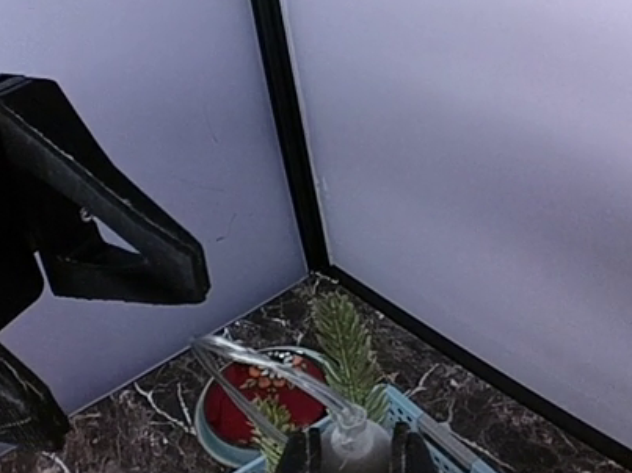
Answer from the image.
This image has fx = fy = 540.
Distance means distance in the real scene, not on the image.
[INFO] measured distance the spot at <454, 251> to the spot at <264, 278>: 0.364 metres
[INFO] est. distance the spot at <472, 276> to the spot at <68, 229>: 0.554 metres
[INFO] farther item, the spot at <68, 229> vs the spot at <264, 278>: the spot at <264, 278>
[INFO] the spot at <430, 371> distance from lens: 0.677 metres
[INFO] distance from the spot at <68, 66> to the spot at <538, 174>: 0.545 metres
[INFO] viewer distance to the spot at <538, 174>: 0.479 metres
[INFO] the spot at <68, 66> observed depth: 0.582 metres
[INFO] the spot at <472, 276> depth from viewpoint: 0.634 metres
